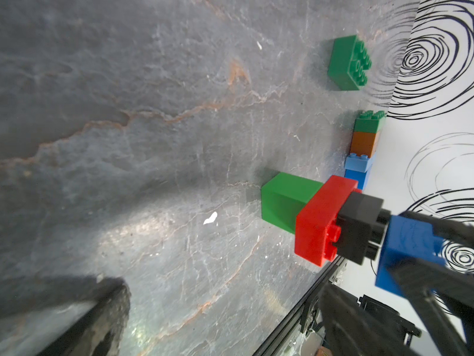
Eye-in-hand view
- the lego tower @ [322, 215] left/right of gripper: right
- vertical aim offset for the lego tower @ [322, 215], gripper frame (mm): up by 12
- remaining fingertip advance to the lego tower @ [322, 215] (mm): 42
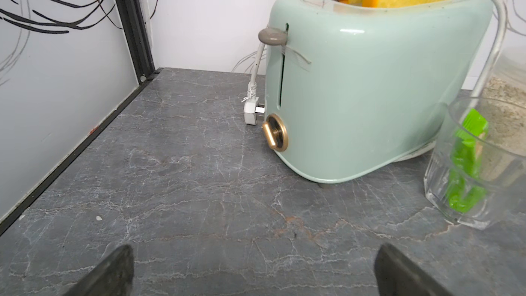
- the glossy mint-green rounded toaster @ [382, 79] left/right of gripper: right
- vertical aim offset for the glossy mint-green rounded toaster @ [382, 79], gripper frame (mm): up by 19
- remaining fingertip advance to the glossy mint-green rounded toaster @ [382, 79] (mm): 131
